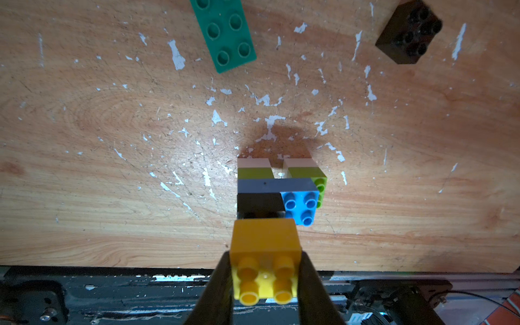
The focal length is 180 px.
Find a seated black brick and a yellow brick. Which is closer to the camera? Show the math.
Seated black brick: pixel (259, 202), depth ≈ 11.6 cm
Yellow brick: pixel (265, 241), depth ≈ 8.2 cm
Comparison: 8.2 < 11.6
Closer: yellow brick
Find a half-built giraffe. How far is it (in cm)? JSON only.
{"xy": [281, 183], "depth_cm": 14.3}
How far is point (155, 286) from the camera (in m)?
0.242
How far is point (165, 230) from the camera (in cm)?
20.6
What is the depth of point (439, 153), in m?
0.217
